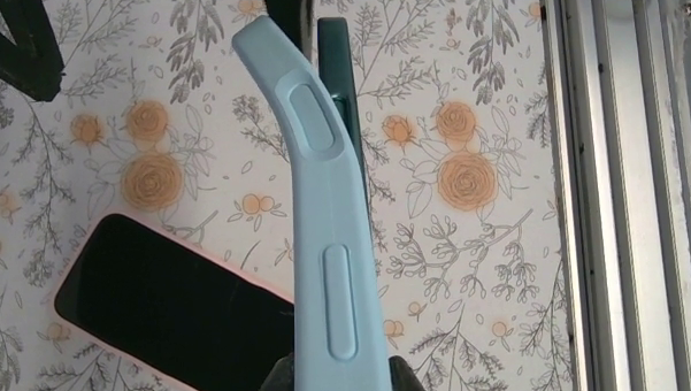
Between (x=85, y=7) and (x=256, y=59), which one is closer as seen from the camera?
(x=256, y=59)

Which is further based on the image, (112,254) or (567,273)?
(567,273)

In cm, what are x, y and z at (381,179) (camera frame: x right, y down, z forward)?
(2.3, -1.0, 32.4)

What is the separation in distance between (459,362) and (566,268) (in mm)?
93

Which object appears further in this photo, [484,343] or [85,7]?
[85,7]

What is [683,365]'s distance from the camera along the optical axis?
0.314 m

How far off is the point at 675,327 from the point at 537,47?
204 mm

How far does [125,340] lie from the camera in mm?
283

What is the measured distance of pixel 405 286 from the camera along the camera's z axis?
0.313 m

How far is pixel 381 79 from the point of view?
1.107ft

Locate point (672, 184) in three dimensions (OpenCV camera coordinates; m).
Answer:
(0.217, -0.007, 0.334)

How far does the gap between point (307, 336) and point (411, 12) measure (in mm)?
320

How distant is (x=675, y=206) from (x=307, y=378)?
1.143ft

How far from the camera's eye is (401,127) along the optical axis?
0.332 m

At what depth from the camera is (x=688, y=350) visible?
1.034ft

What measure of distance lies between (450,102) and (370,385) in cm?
29.5

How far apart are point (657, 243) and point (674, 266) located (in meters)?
0.018

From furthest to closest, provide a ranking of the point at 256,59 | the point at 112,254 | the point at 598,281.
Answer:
the point at 598,281, the point at 112,254, the point at 256,59

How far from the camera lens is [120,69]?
32.6cm

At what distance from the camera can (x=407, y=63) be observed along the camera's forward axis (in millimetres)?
341

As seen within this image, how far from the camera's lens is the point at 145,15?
0.334 metres

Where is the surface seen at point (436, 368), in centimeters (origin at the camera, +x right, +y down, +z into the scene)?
(5.6, 10.6, 30.5)

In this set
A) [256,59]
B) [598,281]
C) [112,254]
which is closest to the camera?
[256,59]
